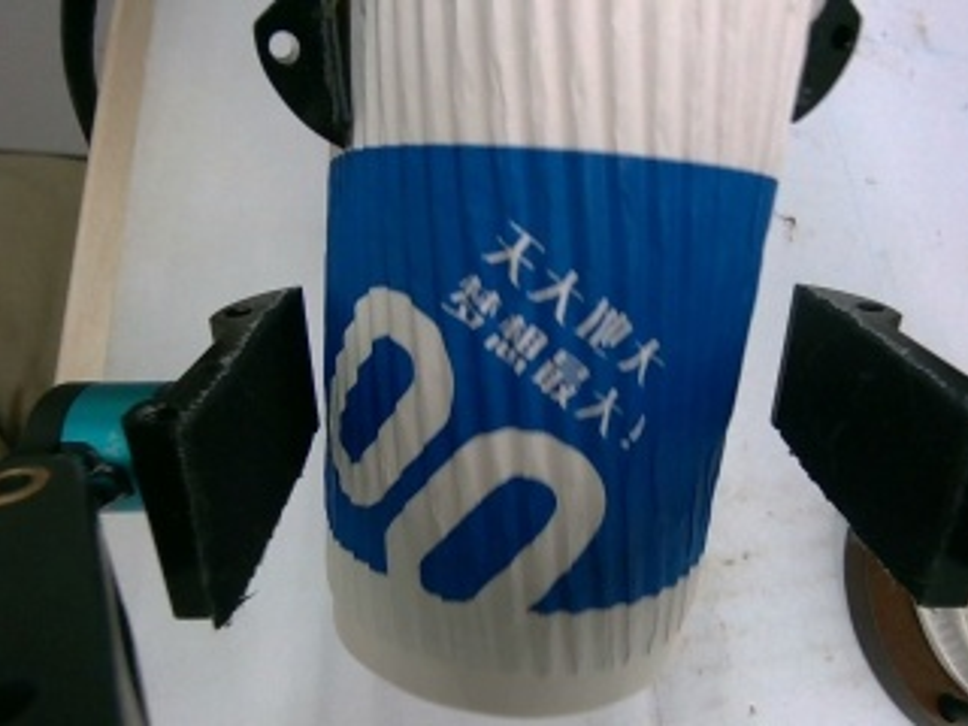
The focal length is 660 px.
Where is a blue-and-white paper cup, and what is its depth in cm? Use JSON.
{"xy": [552, 183], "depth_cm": 7.4}
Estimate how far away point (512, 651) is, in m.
0.093
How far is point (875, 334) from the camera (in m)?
0.081
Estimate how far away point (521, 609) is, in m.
0.091
